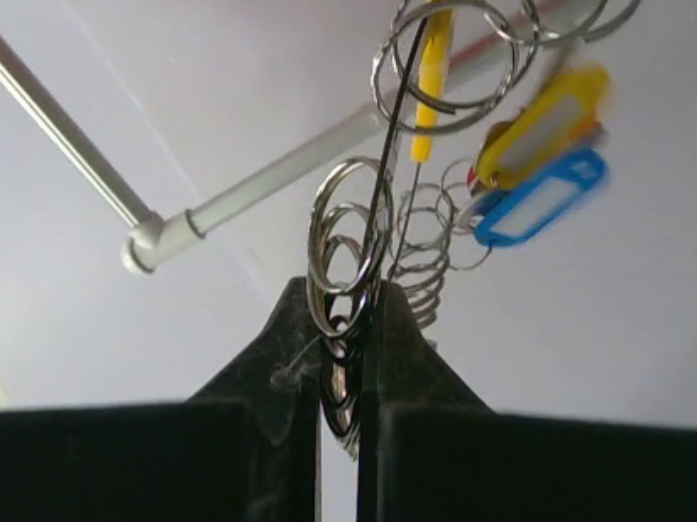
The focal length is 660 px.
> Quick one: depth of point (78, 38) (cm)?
64.6
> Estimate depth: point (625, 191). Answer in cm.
63.4
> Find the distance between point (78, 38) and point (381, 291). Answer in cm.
63.4
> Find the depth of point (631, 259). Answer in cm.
65.5
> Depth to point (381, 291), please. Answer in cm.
12.5
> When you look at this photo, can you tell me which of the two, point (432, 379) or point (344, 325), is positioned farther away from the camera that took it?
point (344, 325)
